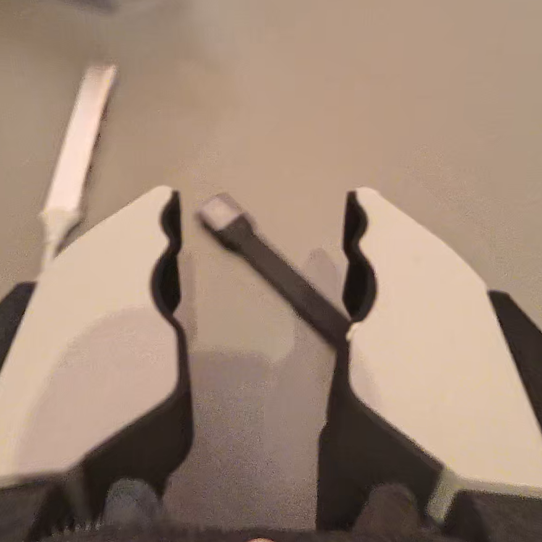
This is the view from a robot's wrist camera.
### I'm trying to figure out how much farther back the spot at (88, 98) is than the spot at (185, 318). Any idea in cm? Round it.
4

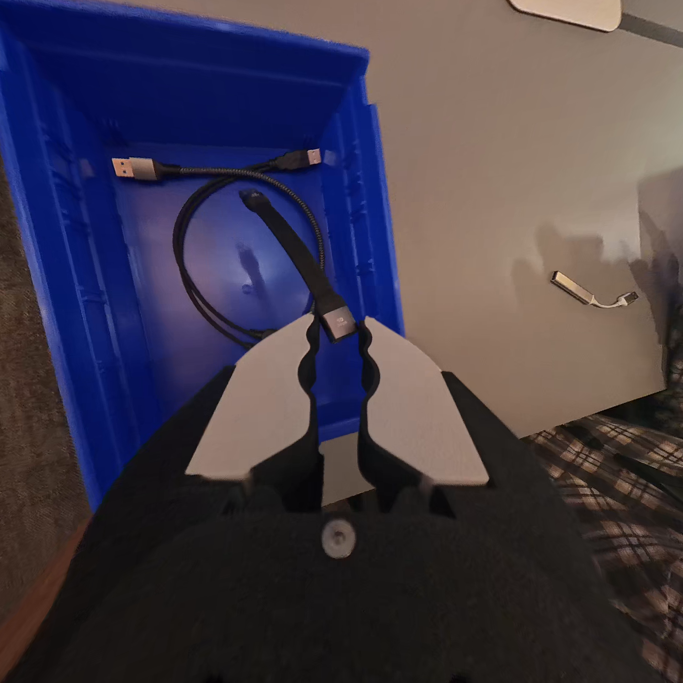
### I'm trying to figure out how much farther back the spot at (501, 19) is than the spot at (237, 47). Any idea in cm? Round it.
18

